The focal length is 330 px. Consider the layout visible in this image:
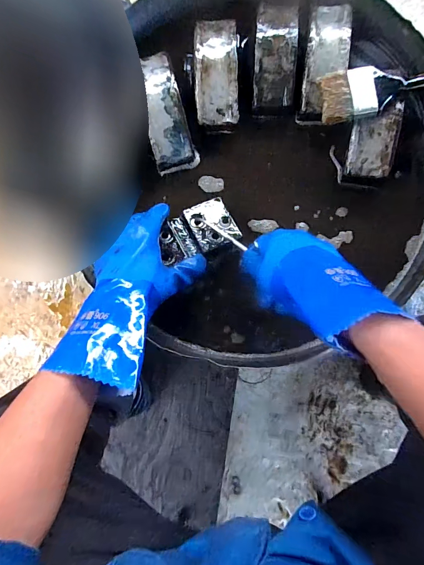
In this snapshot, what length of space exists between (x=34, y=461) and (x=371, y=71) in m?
0.592

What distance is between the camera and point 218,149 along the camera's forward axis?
20.68 inches

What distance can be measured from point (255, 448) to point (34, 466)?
0.622 metres

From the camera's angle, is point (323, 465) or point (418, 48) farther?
point (323, 465)

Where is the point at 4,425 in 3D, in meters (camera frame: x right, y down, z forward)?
(-0.191, 0.131, 0.311)

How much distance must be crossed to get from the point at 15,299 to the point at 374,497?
36.77 inches

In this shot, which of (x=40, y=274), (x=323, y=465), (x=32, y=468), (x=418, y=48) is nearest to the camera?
(x=32, y=468)

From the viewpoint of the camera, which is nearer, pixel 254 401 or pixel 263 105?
pixel 263 105

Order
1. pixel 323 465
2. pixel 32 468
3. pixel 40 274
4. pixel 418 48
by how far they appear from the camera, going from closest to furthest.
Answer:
pixel 32 468
pixel 418 48
pixel 323 465
pixel 40 274

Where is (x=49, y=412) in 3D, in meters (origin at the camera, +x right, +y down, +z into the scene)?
(-0.154, 0.123, 0.319)

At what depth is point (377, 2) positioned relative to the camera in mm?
460

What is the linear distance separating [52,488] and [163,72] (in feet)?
1.754

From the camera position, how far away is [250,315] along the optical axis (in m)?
0.511

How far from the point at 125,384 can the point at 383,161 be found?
0.436 meters

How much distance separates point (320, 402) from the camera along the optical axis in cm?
80.5

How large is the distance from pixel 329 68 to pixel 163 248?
344 millimetres

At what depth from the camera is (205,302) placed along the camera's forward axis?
520mm

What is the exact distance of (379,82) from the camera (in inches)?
16.96

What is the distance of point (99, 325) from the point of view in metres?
0.344

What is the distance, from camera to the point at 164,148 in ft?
1.615

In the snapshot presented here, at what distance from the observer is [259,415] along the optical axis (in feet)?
2.670

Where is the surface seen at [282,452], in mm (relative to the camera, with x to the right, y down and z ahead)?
(172, 412, 809)

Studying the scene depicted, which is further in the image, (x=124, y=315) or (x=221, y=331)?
(x=221, y=331)
